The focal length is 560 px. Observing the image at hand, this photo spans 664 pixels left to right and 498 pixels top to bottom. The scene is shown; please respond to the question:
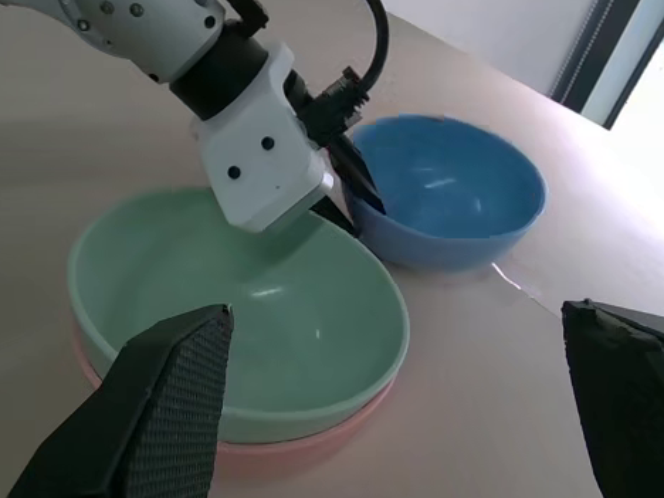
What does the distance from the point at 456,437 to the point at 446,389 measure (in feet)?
0.094

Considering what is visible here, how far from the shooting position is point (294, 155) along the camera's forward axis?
248 mm

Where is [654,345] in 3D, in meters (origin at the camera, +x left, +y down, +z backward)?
(-0.043, 0.013, -0.073)

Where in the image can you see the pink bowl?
[311,449]

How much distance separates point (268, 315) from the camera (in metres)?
0.288

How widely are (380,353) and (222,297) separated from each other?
8.9cm

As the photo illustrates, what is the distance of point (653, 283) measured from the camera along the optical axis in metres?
0.416

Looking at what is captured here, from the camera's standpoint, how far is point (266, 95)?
0.829ft

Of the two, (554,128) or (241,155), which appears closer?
(241,155)

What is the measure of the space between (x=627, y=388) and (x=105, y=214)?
21.1cm

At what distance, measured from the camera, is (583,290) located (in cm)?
38.7

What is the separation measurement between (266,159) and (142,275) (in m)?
0.077

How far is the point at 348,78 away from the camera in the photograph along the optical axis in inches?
10.65

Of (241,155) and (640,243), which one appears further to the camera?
(640,243)

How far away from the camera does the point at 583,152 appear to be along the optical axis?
593 millimetres

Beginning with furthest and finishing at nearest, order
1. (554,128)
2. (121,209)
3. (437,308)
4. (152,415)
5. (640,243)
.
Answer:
(554,128), (640,243), (437,308), (121,209), (152,415)

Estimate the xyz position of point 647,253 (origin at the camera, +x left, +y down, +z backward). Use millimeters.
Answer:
(-257, 4, -447)

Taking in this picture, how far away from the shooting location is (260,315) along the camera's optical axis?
0.287 m
